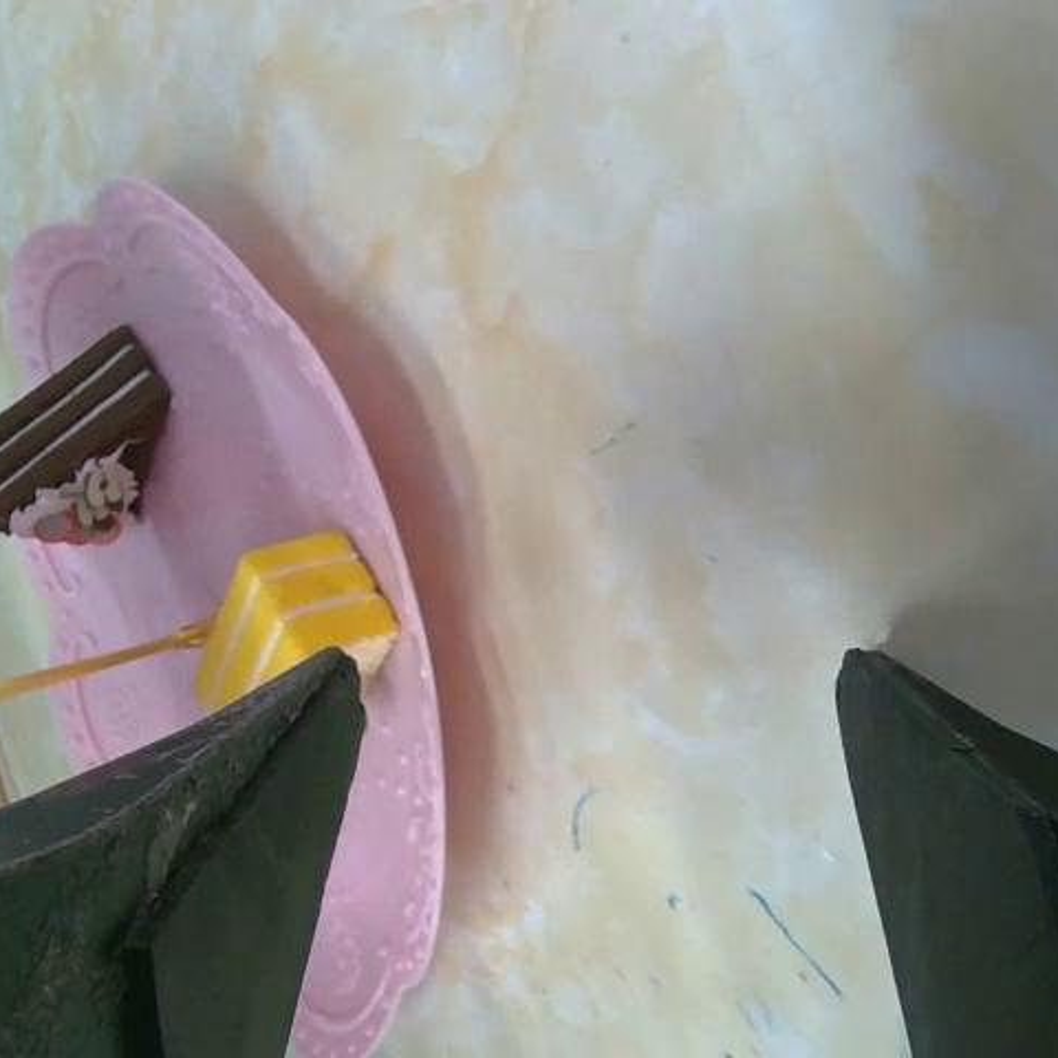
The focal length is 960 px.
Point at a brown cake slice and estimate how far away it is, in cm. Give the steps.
Location: (60, 430)
Edge pixels: (33, 391), (127, 519)
Size in the image = √((127 - 33)² + (519 - 391)²) = 159 px
Actual size ≈ 4.7 cm
Depth = focal length · actual size / size in the image = 960 · 4.7 / 159 = 28.4 cm
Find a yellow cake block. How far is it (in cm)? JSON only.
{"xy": [292, 618], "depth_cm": 22.0}
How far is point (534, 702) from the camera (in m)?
0.213
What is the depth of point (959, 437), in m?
0.136
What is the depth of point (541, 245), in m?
0.181
